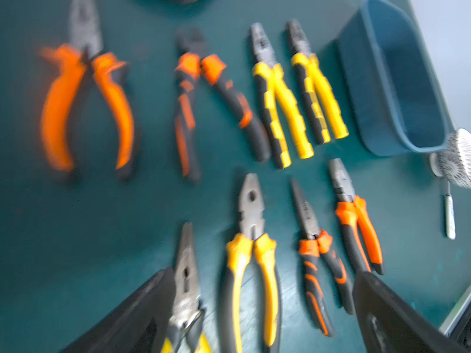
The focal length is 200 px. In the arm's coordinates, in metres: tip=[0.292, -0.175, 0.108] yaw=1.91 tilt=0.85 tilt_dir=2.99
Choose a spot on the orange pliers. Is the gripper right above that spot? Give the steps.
Orange pliers: at (351, 214)
Where the gripper would land: (211, 255)
Gap right in the image ~ 0.171 m
Gap up in the image ~ 0.037 m
Image right, in the arm's axes = (cos(yaw), sin(yaw)) = (cos(1.91), sin(1.91)) = (-0.333, 0.943)
Image up, in the arm's axes = (-sin(yaw), cos(yaw)) = (-0.943, -0.333)
Move = gap right * image right + gap up * image up = 0.171 * (-0.333, 0.943) + 0.037 * (-0.943, -0.333) = (-0.092, 0.149) m
Target = tip + move = (0.292, -0.175) + (-0.092, 0.149) = (0.200, -0.026) m
Distance to move = sqrt((-0.092)**2 + 0.149**2) = 0.175 m
Lined up (within 0.02 m)? 0.175 >= 0.02, so no
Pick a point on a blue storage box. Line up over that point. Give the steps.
Blue storage box: at (394, 76)
Where the gripper would land: (211, 255)
Gap right in the image ~ 0.333 m
Gap up in the image ~ 0.289 m
Image right, in the arm's axes = (cos(yaw), sin(yaw)) = (cos(1.91), sin(1.91)) = (-0.333, 0.943)
Image up, in the arm's axes = (-sin(yaw), cos(yaw)) = (-0.943, -0.333)
Move = gap right * image right + gap up * image up = 0.333 * (-0.333, 0.943) + 0.289 * (-0.943, -0.333) = (-0.383, 0.218) m
Target = tip + move = (0.292, -0.175) + (-0.383, 0.218) = (-0.091, 0.043) m
Distance to move = sqrt((-0.383)**2 + 0.218**2) = 0.441 m
Lined up before the move (within 0.02 m)? 0.441 >= 0.02, so no
